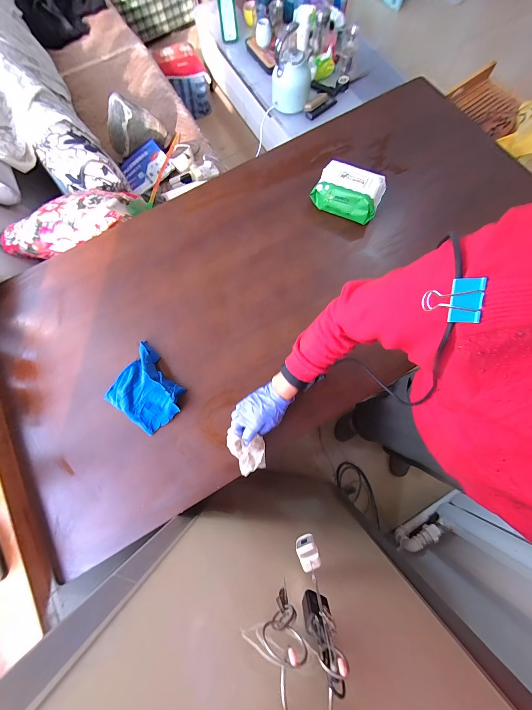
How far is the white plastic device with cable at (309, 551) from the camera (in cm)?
42.3
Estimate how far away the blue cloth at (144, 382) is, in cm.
61.7
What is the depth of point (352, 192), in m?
0.679
